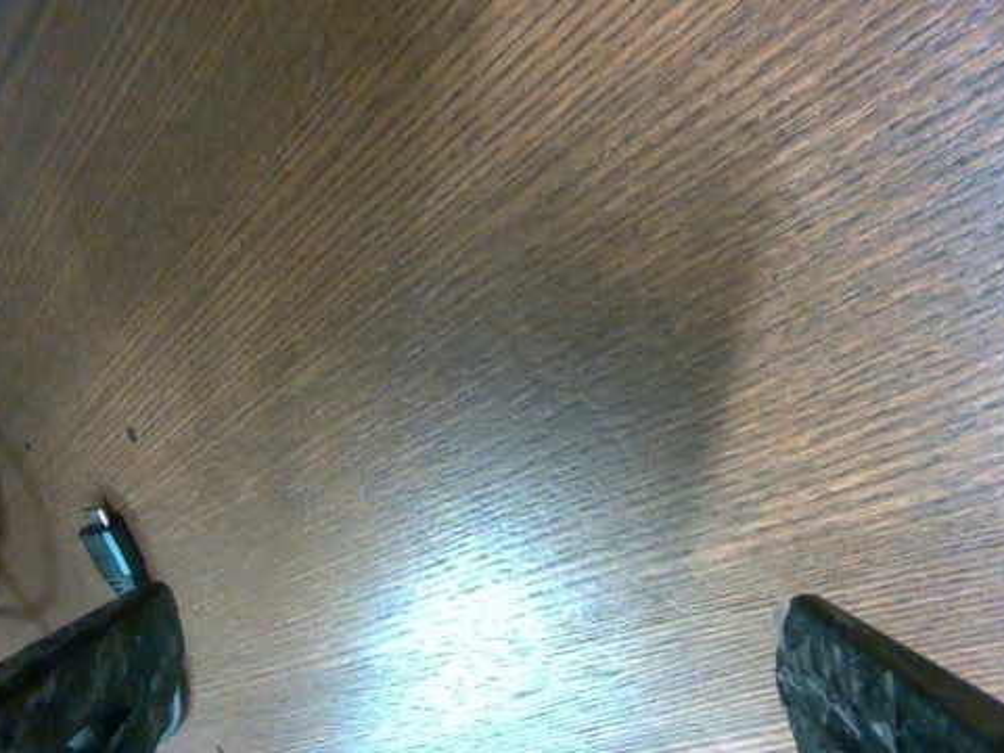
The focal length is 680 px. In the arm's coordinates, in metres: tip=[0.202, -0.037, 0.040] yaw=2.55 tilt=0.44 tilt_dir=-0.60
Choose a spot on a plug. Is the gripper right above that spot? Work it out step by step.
Plug: at (107, 540)
Where the gripper would land: (595, 449)
Offset right in the image ≈ -0.166 m
Offset up in the image ≈ -0.075 m
Image right, in the arm's axes = (cos(yaw), sin(yaw)) = (cos(2.55), sin(2.55)) = (-0.830, 0.558)
Image up, in the arm's axes = (-sin(yaw), cos(yaw)) = (-0.558, -0.830)
Move = offset right × image right + offset up × image up = -0.166 × (-0.830, 0.558) + (-0.075) × (-0.558, -0.830) = (0.180, -0.030) m
New position = tip + move = (0.202, -0.037) + (0.180, -0.030) = (0.382, -0.067) m
Distance to move = √(0.180² + (-0.030)²) = 0.182 m
Lined up (within 0.02 m)? 0.182 ≥ 0.02, so no
